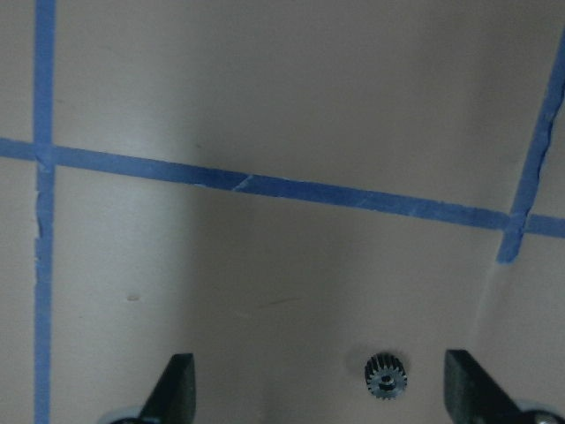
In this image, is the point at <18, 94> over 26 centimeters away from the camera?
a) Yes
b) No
b) No
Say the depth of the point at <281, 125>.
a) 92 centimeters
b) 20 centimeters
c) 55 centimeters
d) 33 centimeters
b) 20 centimeters
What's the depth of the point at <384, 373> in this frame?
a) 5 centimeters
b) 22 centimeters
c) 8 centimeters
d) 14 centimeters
b) 22 centimeters
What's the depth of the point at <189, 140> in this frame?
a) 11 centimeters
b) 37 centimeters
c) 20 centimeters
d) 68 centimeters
c) 20 centimeters
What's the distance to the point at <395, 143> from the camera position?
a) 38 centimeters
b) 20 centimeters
b) 20 centimeters
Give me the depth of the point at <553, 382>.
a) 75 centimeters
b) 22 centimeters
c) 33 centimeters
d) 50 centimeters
b) 22 centimeters
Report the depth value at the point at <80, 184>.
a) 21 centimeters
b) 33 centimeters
a) 21 centimeters
